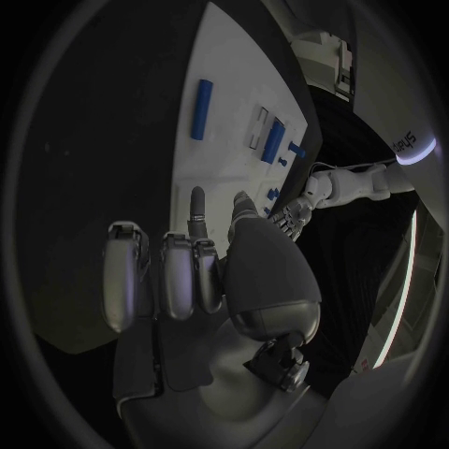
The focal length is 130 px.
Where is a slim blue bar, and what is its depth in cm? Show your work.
Position in the image: (275, 137)
Edges: (265, 161), (280, 123)
Size in pixels = √((280 - 265)² + (161 - 123)²) = 41 px
Real size ≈ 6.2 cm
Depth = focal length × real size / size in pixels = 130 × 6.2 / 41 = 19.7 cm
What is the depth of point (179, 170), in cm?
14.0
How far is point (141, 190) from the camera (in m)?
0.127
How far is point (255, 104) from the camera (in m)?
0.155
